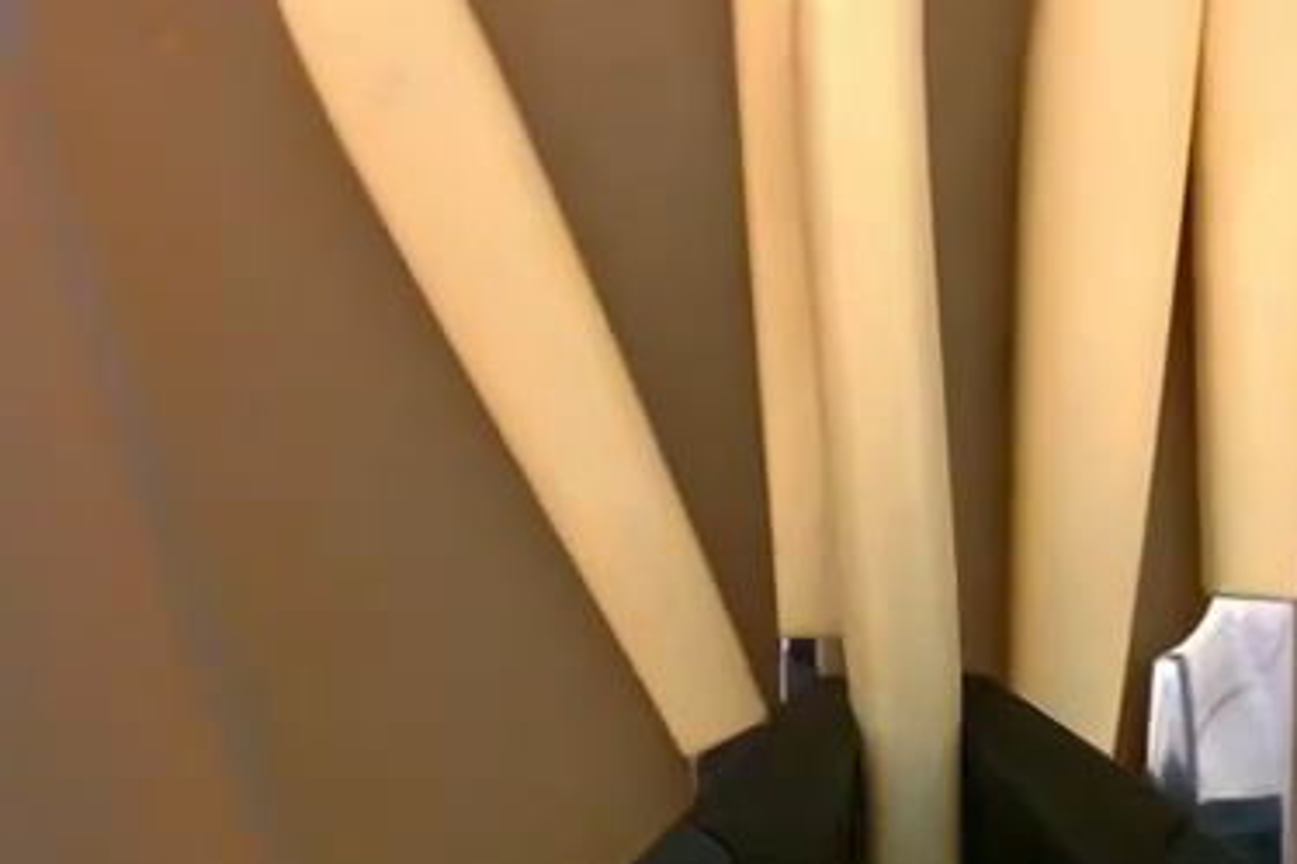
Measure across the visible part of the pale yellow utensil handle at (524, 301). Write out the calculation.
Physical span ≈ 1.5 cm
Opposite edges: (450, 339), (584, 272)
Span in pixels = √((584 − 450)² + (339 − 272)²) = 150 px
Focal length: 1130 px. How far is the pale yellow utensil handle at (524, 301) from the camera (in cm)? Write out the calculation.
Depth = focal length × physical span ÷ span in pixels = 1130 × 1.5 ÷ 150 = 11.3 cm
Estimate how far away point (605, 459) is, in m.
0.111
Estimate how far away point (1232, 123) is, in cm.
12.2
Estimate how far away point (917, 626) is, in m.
0.096
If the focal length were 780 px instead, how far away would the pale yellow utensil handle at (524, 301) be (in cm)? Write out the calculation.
Depth = focal length × physical span ÷ span in pixels = 780 × 1.5 ÷ 150 = 7.8 cm
